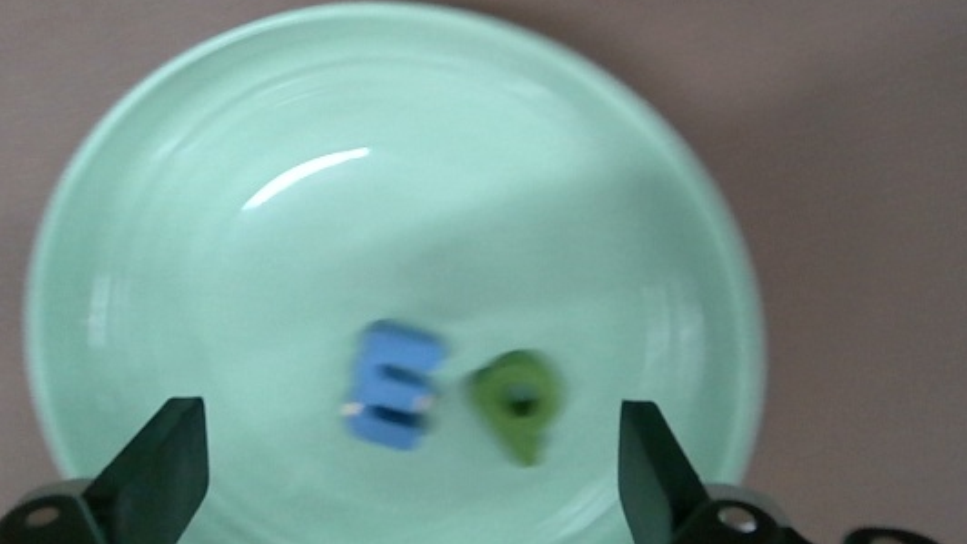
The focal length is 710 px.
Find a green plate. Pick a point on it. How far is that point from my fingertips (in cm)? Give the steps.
Where the fingertips would meet: pixel (412, 440), depth: about 16.4 cm
Green plate: pixel (335, 170), depth: about 20.3 cm
Ahead = object depth - fingertip depth = 20.3 - 16.4 = 3.9 cm
Right of the fingertips: about -2.5 cm
Down from the fingertips: about -6.3 cm
Total distance = sqrt(ahead^2 + right^2 + down^2) = sqrt(3.9^2 + (-2.5)^2 + (-6.3)^2) = 7.8 cm
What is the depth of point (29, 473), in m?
0.240
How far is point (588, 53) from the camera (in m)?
0.195
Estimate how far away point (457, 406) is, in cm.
21.6
